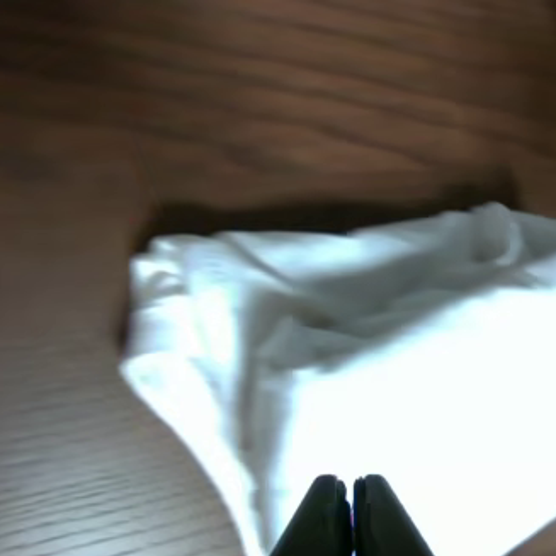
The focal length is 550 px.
**Where's the white fabric @ 386,351 relative to the claw, left or right?**
right

**How far past the fingertips, in the pointing direction, is the white fabric @ 386,351?**
9.5cm

